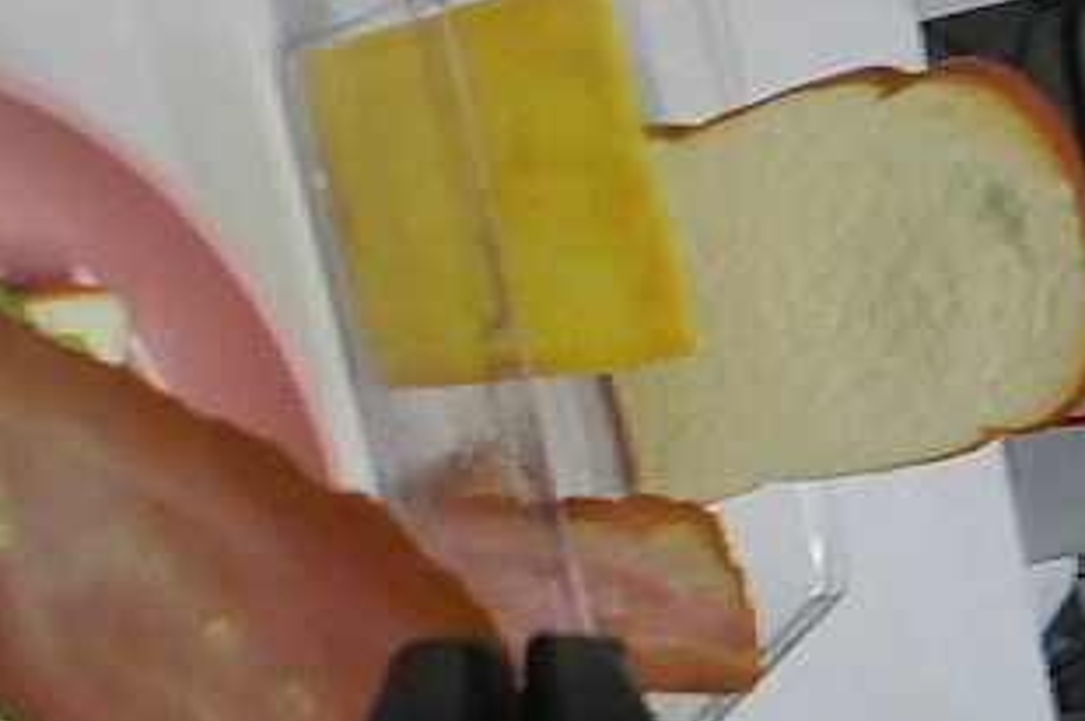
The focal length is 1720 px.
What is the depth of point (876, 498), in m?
0.638
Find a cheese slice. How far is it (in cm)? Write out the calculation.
Pixel: (495, 201)
Edges: (447, 10), (542, 372)
Size in the image = √((542 - 447)² + (372 - 10)²) = 374 px
True size ≈ 7.9 cm
Distance = focal length · true size / size in the image = 1720 · 7.9 / 374 = 36.3 cm
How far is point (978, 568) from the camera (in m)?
0.711
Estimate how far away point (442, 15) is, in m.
0.357
